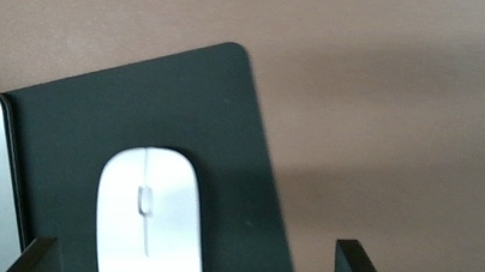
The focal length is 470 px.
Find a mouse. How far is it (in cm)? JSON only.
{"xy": [147, 209], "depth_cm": 25.8}
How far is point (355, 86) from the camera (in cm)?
26.5
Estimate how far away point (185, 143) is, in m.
0.27
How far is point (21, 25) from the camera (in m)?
0.28
